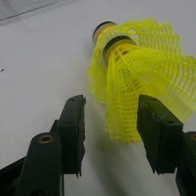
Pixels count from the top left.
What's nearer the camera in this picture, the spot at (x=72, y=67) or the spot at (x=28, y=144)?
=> The spot at (x=28, y=144).
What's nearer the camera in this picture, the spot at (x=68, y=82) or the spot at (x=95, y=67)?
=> The spot at (x=95, y=67).
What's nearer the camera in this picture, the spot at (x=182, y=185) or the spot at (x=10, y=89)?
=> The spot at (x=182, y=185).
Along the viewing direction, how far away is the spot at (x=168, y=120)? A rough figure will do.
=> 3 in.
